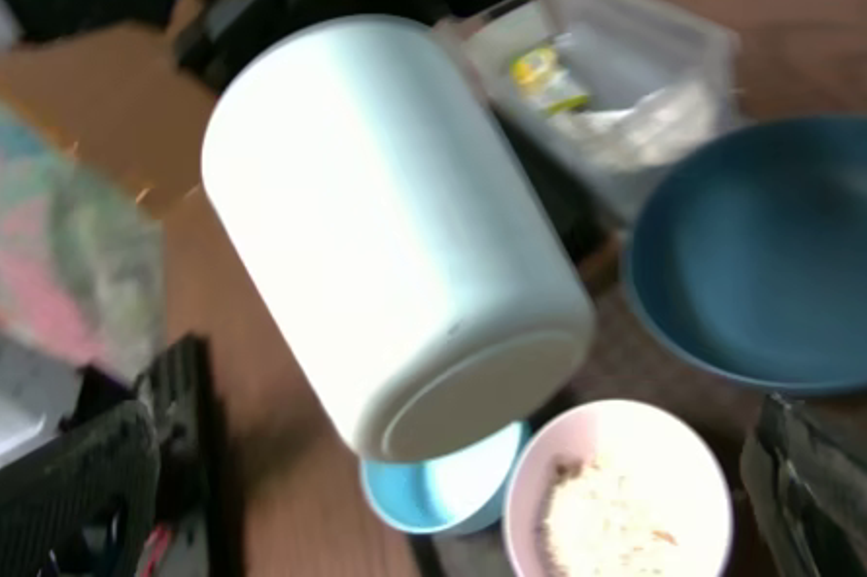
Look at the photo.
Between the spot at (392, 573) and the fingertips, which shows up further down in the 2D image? In the 2D image, the spot at (392, 573) appears further down.
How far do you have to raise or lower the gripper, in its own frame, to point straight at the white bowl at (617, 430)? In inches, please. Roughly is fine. The up/down move of the end effector in its own frame that lines it up with the white bowl at (617, 430) is 8 in down.
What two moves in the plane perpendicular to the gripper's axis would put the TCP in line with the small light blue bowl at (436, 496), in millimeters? Move 5 mm left and 282 mm down.
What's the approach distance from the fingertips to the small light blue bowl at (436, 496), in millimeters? It's 247 mm.
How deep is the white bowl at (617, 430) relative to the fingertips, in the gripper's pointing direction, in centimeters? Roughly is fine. 22 cm forward.
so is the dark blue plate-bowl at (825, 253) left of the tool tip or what No
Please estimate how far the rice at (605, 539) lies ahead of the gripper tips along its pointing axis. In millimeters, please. Looks like 174 mm.
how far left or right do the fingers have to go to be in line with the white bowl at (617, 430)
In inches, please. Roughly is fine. 4 in right or so.
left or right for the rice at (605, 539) It's right for the rice at (605, 539).
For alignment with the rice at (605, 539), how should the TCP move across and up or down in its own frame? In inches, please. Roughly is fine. The sideways and vertical offset from the gripper's axis to the rice at (605, 539) is 4 in right and 9 in down.
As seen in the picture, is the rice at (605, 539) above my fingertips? No.
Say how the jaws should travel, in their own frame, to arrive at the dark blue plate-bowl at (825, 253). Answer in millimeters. Shift 245 mm right, 114 mm down and 290 mm forward.
